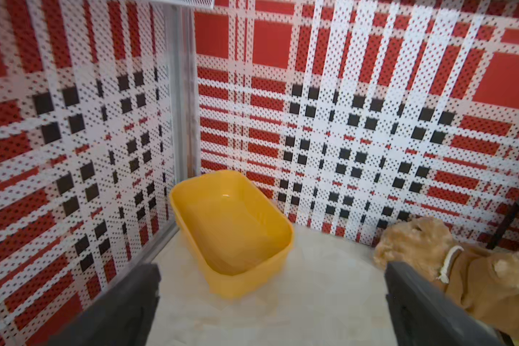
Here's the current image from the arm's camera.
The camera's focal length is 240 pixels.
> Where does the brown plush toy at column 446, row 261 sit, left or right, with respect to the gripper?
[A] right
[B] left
[A] right
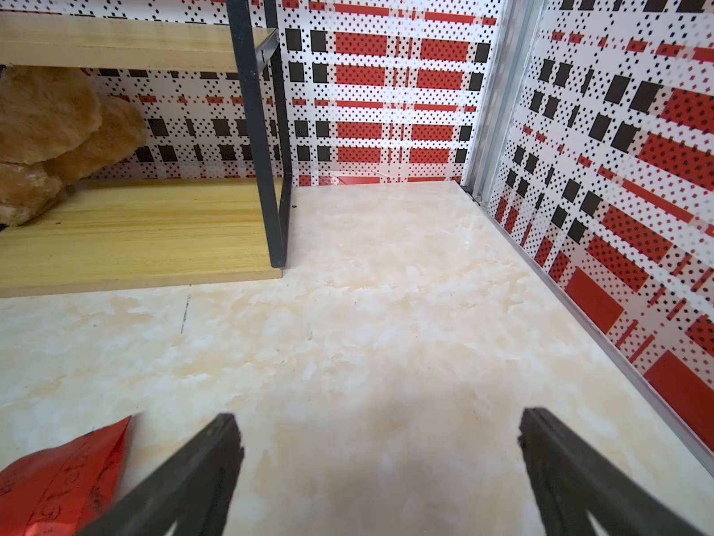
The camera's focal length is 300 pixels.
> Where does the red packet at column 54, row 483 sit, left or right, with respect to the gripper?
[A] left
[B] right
[A] left
